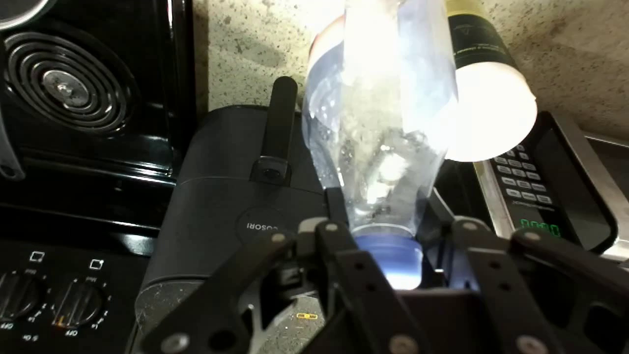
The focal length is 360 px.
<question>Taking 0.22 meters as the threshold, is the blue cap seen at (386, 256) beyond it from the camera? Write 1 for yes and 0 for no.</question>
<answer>0</answer>
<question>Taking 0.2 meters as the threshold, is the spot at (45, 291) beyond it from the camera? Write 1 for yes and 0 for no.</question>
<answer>1</answer>
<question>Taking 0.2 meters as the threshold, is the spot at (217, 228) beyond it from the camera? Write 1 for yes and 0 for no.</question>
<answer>1</answer>
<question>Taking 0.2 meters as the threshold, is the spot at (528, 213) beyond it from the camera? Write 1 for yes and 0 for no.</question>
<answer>1</answer>
